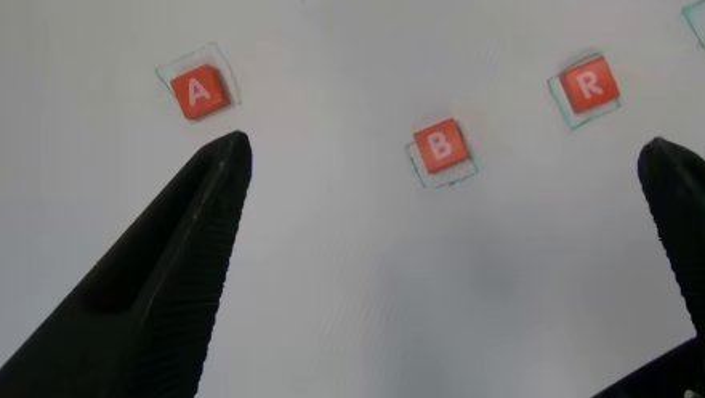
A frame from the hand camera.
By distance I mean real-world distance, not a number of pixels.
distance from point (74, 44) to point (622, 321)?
44 cm.
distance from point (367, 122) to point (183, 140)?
13 cm.
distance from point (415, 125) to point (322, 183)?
8 cm.
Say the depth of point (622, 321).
35 cm.
